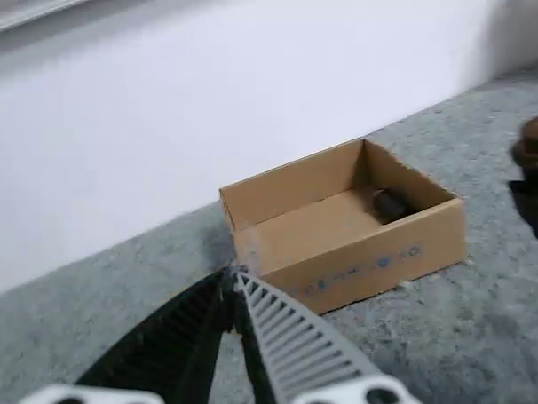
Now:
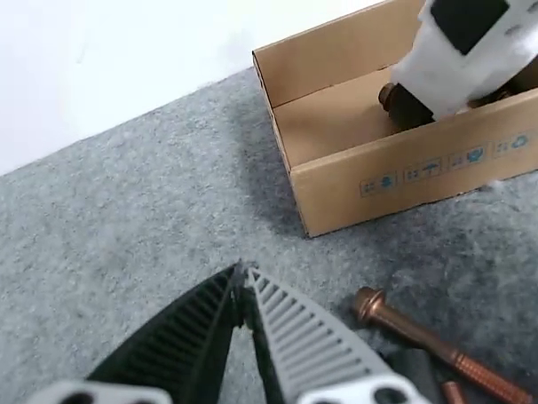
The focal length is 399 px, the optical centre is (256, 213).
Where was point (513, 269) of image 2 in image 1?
[421, 348]
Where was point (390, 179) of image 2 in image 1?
[323, 282]
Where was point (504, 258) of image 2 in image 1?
[414, 341]
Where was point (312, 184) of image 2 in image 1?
hidden
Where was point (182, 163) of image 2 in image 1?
[161, 280]
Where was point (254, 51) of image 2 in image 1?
[221, 189]
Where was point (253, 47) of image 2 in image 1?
[219, 186]
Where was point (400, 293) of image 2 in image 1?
hidden
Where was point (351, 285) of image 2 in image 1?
hidden
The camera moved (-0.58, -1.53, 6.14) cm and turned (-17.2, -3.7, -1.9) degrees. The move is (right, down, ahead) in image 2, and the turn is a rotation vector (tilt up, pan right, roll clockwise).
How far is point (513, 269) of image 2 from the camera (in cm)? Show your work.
Match in image 1: (421, 348)
Lens distortion: small
With the camera's turn undone = (421, 348) rotated by (17.2, 3.7, 1.9) degrees = (439, 231)
Parallax in x = 439 - 513 = -74 px
Pixels from centre = 439 - 256 = 183 px
Depth = (focal length * move right - pixels from centre * move ahead) / parallax = (399 * (-0.58) - 183 * 6.14) / (-74) = (-231.42 - 1123.62) / (-74) = -1355.04 / (-74) = 18.3 cm
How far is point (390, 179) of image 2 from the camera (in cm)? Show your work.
Match in image 1: (323, 282)
Lens distortion: small
With the camera's turn undone = (323, 282) rotated by (17.2, 3.7, 1.9) degrees = (349, 164)
Parallax in x = 349 - 390 = -41 px
Pixels from centre = 349 - 256 = 93 px
Depth = (focal length * move right - pixels from centre * move ahead) / parallax = (399 * (-0.58) - 93 * 6.14) / (-41) = (-231.42 - 571.02) / (-41) = -802.44 / (-41) = 19.6 cm
